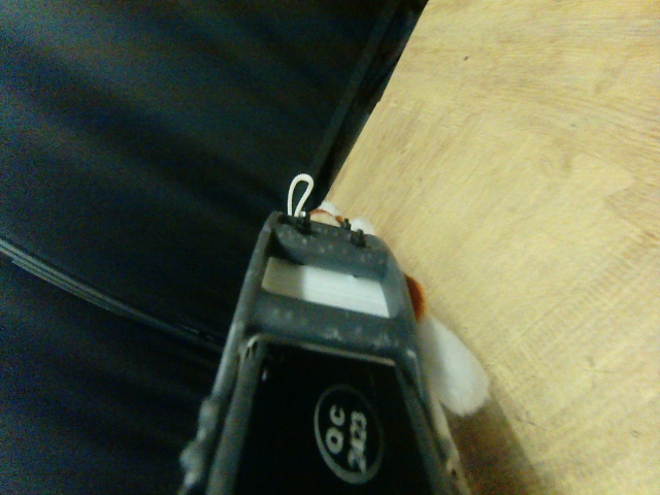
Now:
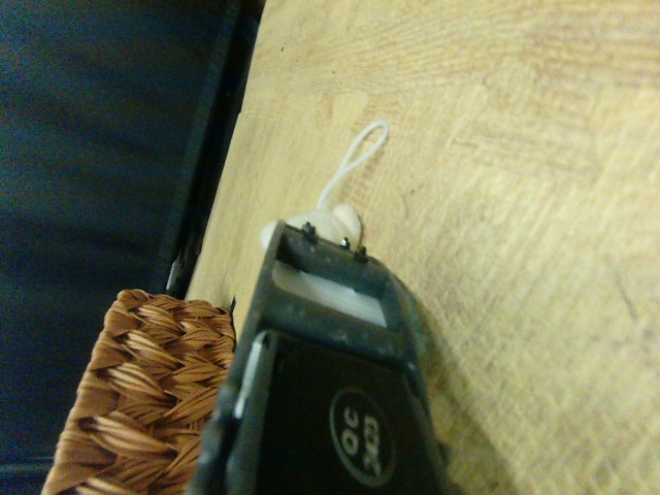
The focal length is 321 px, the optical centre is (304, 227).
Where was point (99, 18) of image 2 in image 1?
out of view
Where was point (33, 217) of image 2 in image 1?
[195, 170]
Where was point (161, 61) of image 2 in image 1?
[320, 40]
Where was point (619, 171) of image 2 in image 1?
out of view
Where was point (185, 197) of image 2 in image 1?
[312, 171]
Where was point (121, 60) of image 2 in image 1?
[287, 36]
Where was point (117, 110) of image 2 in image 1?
[274, 85]
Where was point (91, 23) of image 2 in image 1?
out of view
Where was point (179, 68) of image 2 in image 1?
[334, 49]
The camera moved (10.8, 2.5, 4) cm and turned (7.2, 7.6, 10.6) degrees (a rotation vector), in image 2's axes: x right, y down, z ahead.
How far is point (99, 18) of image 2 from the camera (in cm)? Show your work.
Same point in image 1: out of view, so can't triangulate
Depth by eye ~ 40.2 cm
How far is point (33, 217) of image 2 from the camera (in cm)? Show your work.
Same point in image 1: (195, 170)
Lens distortion: too large to triangulate
Depth by eye ~ 41.2 cm
